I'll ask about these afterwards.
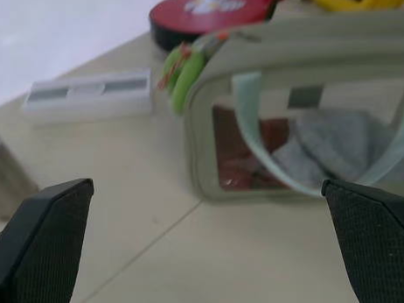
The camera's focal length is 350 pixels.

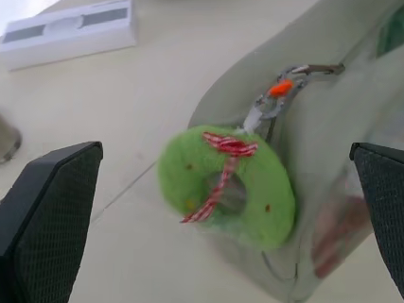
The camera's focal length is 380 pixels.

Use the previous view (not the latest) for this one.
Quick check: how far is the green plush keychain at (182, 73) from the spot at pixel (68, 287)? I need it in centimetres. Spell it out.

twenty-four centimetres

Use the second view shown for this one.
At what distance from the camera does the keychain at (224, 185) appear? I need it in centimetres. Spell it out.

seventeen centimetres

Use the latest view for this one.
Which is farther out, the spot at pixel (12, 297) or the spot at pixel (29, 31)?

the spot at pixel (29, 31)

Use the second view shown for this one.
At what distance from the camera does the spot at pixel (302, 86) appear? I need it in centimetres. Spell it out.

eighteen centimetres

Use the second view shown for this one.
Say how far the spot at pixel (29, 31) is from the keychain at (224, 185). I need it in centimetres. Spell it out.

forty-five centimetres

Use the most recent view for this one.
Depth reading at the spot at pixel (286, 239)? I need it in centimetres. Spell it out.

eighteen centimetres

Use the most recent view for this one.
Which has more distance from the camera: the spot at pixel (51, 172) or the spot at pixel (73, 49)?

the spot at pixel (73, 49)

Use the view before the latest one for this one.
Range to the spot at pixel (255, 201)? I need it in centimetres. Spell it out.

thirty-seven centimetres

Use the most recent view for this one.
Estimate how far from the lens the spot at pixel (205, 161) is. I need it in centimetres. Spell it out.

seventeen centimetres

